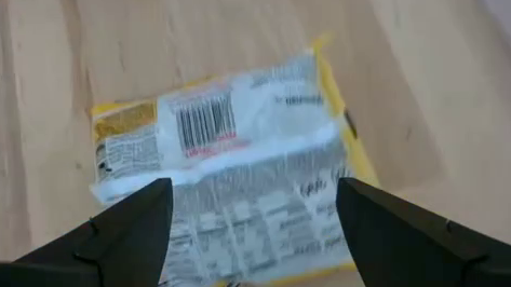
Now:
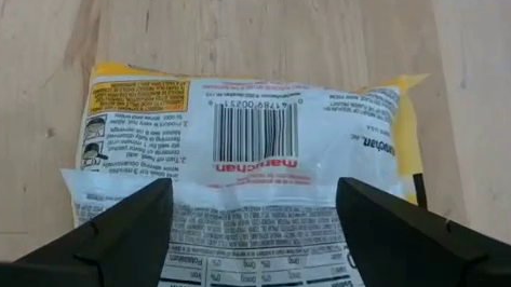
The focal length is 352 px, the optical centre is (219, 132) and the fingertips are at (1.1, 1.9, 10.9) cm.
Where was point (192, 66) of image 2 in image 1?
[164, 83]
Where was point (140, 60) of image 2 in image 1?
[124, 93]
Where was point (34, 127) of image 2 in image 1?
[66, 165]
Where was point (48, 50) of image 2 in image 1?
[60, 108]
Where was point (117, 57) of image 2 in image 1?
[107, 97]
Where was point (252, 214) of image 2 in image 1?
[213, 178]
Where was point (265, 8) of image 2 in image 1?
[209, 19]
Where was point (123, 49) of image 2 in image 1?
[110, 89]
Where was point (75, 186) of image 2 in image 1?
[100, 195]
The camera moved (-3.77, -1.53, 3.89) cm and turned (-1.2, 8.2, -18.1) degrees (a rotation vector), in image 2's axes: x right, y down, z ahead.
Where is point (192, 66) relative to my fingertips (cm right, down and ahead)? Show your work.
In image 1: (164, 83)
Lens distortion: small
With the camera's turn undone = (164, 83) rotated by (1.2, -8.2, 18.1) degrees = (131, 51)
Parallax in x = 131 - 192 = -61 px
Pixels from centre = 131 - 219 = -88 px
Depth = (focal length * move right - pixels from centre * move ahead) / parallax = (352 * (-3.77) - (-88) * 3.89) / (-61) = (-1327.04 - (-342.32)) / (-61) = -984.72 / (-61) = 16.1 cm
Right of the camera = (x - centre x) * depth / focal length = (192 - 219) * 16.1 / 352 = -1.2 cm
Down from the camera = (y - centre y) * depth / focal length = (66 - 132) * 16.1 / 352 = -3.0 cm
Offset = (right, down, depth) - fingertips = (-1.2, -3.0, 16.1) - (1.1, 1.9, 10.9) = (-2.3, -4.9, 5.2) cm
Between the fingers? no
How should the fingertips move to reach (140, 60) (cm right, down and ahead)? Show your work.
In image 1: (124, 93)
Lens distortion: small
With the camera's turn undone = (124, 93) rotated by (1.2, -8.2, 18.1) degrees = (87, 46)
Parallax in x = 87 - 140 = -53 px
Pixels from centre = 87 - 219 = -132 px
Depth = (focal length * move right - pixels from centre * move ahead) / parallax = (352 * (-3.77) - (-132) * 3.89) / (-53) = (-1327.04 - (-513.48)) / (-53) = -813.56 / (-53) = 15.4 cm
Right of the camera = (x - centre x) * depth / focal length = (140 - 219) * 15.4 / 352 = -3.5 cm
Down from the camera = (y - centre y) * depth / focal length = (60 - 132) * 15.4 / 352 = -3.1 cm
Offset = (right, down, depth) - fingertips = (-3.5, -3.1, 15.4) - (1.1, 1.9, 10.9) = (-4.6, -5.0, 4.5) cm
Between the fingers? no
